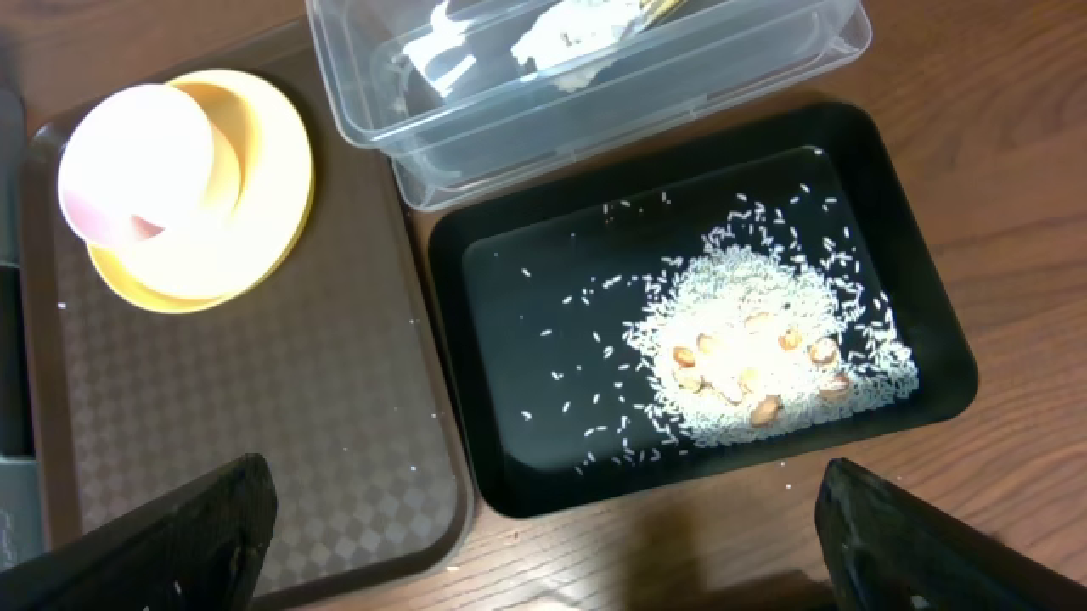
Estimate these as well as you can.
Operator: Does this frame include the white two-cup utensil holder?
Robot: No
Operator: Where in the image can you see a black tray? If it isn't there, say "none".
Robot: [544, 423]
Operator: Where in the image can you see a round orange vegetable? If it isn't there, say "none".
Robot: none
